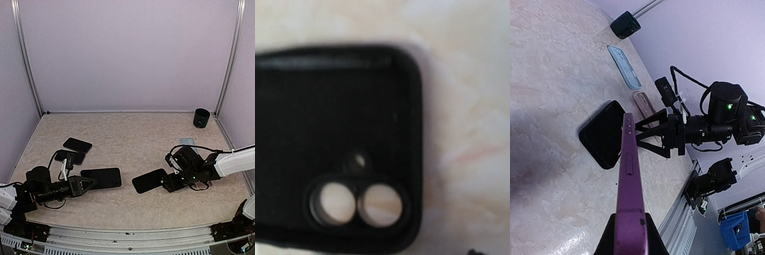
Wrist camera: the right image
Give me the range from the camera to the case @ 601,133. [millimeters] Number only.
307
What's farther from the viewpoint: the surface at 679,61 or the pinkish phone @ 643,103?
surface at 679,61
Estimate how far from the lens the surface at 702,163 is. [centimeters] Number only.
78.7
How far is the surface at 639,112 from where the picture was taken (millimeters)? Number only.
490
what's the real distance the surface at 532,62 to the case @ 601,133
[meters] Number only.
0.162
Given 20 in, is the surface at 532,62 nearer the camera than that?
yes
